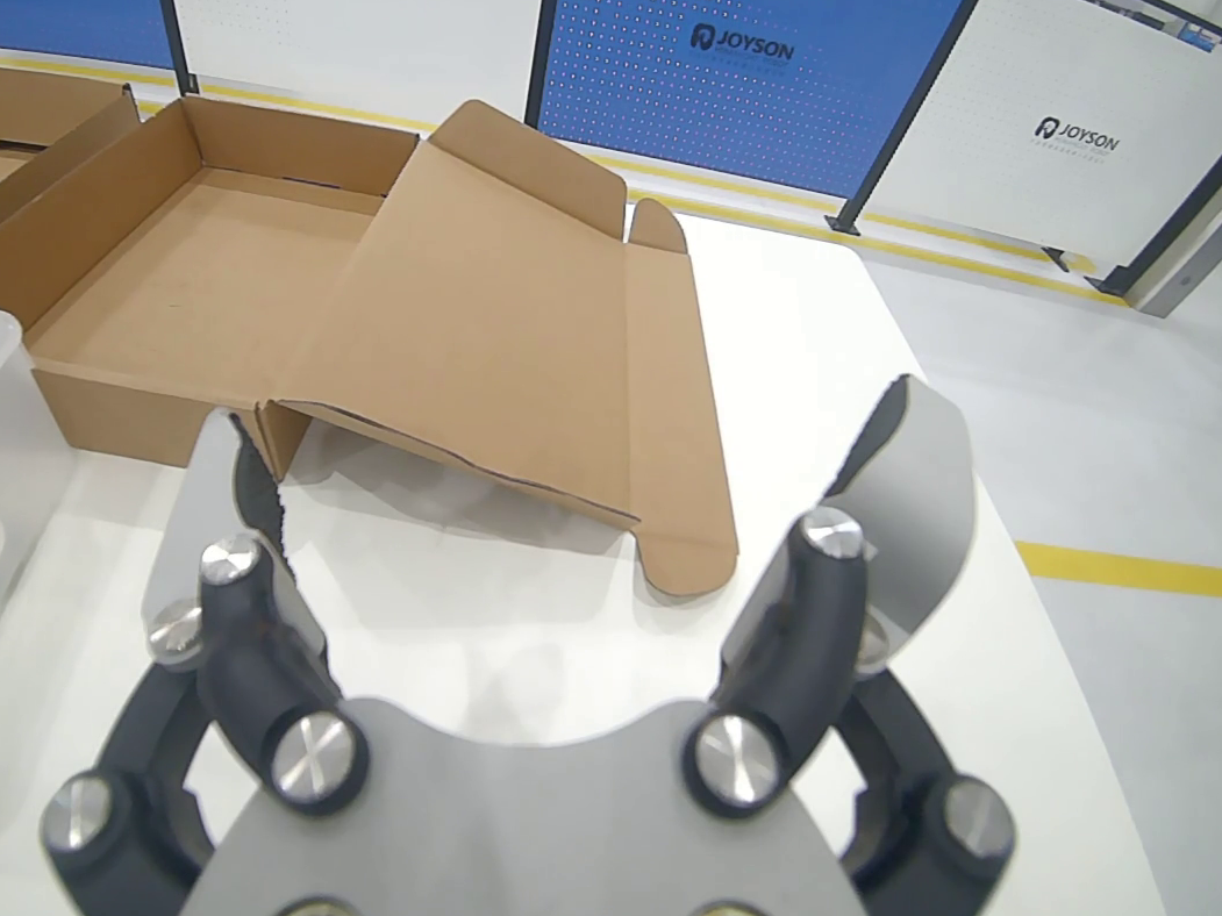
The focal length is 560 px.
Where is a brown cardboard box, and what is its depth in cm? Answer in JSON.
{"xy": [230, 256], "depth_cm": 42.9}
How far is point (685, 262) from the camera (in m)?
0.521
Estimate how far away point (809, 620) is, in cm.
7.2
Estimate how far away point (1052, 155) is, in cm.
216.7
